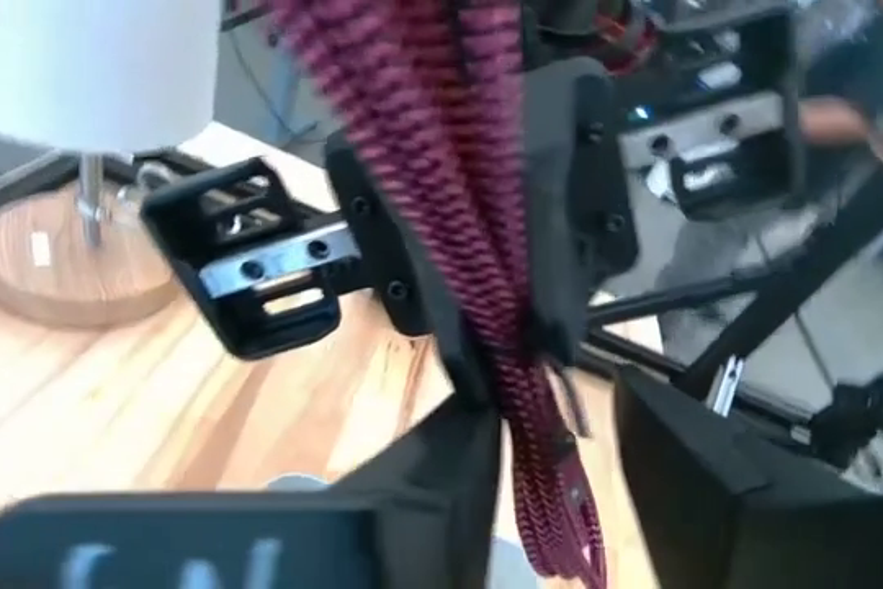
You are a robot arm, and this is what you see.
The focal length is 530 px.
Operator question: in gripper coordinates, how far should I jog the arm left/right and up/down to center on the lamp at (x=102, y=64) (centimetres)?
25.3 cm left, 8.0 cm up
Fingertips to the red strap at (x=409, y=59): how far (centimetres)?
7.0 cm
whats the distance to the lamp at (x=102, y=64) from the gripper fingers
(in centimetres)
35.7 cm
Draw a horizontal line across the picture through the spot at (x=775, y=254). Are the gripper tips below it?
yes
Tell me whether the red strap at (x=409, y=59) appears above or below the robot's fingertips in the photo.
above
